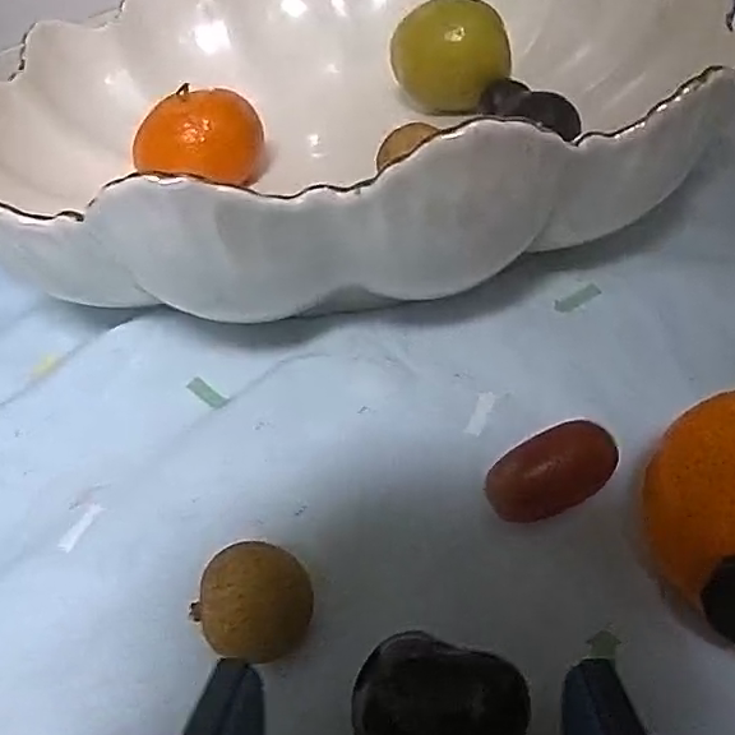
**For a narrow frame that holds only half the photo, right or left, which half should go in so the part of the pale blue cloth at pixel x=13, y=503 is included?**
left

**If this photo were flipped left-to-right, on which side would the pale blue cloth at pixel x=13, y=503 appear, right or left?**
right

**If this photo were cropped to just its left half, would most of the red oval fruit at pixel x=549, y=471 survive the crop?**
no

**If the brown longan were stacked directly on top of the dark plum, which way would the brown longan have to shift sideways in the image: right or left?**
right

**After exchanging the two side halves of this picture, would the left half contain the brown longan?**
no

